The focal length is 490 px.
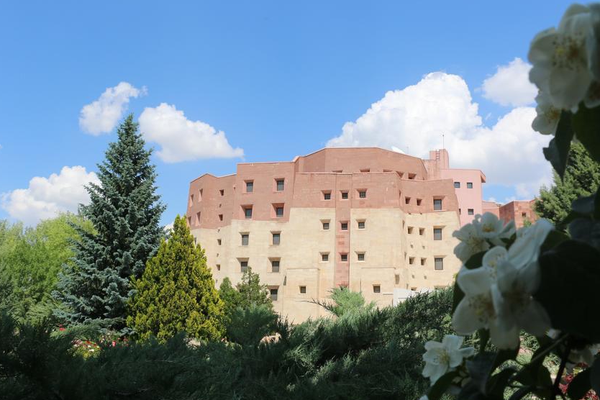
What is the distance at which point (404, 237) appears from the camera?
3395cm

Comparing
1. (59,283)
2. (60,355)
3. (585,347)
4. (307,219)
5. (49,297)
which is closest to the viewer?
(585,347)

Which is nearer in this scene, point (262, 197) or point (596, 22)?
point (596, 22)

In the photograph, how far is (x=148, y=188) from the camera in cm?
1730

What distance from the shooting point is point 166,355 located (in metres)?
3.28

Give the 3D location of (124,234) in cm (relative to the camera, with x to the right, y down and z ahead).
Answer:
(-578, 116, 1622)

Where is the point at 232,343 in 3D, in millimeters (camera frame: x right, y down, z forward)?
(-537, 1150, 3897)

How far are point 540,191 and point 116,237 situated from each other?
14.8m

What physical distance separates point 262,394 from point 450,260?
34624mm

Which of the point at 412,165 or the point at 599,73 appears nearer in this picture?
the point at 599,73

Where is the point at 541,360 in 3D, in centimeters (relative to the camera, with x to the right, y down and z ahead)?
(30, 20, 60)

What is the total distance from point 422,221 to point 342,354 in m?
32.7

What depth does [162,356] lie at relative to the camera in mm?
3201

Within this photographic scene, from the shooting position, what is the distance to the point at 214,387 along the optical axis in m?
2.76

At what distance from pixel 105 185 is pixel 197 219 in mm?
21893

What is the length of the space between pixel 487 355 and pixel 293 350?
9.55 feet

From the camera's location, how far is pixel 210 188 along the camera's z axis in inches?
1503

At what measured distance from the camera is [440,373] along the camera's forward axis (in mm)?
768

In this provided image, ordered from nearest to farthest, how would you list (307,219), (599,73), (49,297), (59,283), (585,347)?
(599,73), (585,347), (59,283), (49,297), (307,219)

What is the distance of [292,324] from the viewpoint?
3.74 meters

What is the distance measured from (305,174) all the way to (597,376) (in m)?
34.3

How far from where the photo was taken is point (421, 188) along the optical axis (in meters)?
35.8

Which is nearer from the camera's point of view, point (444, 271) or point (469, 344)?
point (469, 344)
